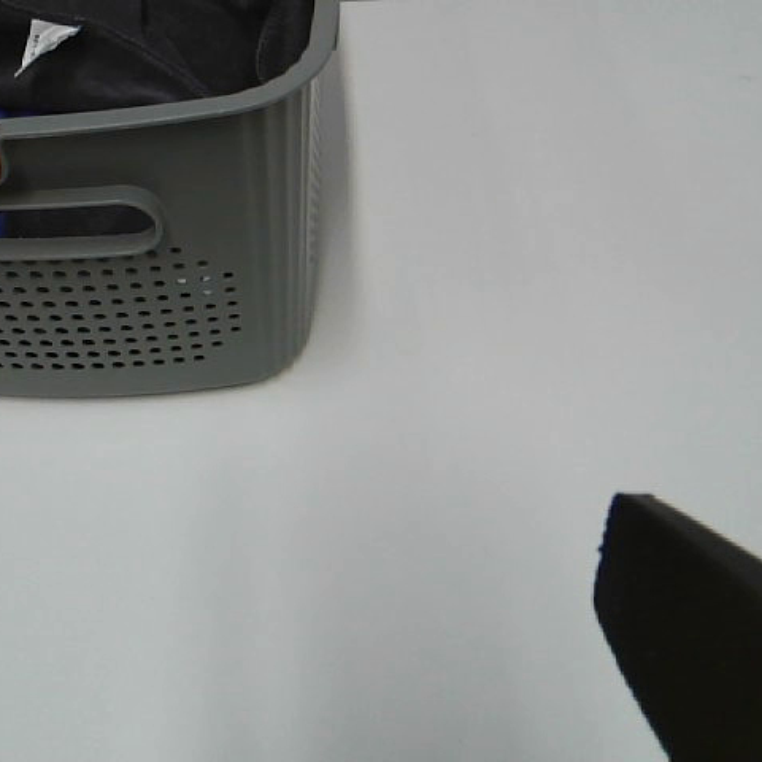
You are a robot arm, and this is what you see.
Pushing the white sewn-in tag at column 43, row 38 leftward: does that bring it nearer the image centre?
Answer:
no
To move the white sewn-in tag at column 43, row 38 toward the middle of the image, do I slide it right or left?
Answer:
right
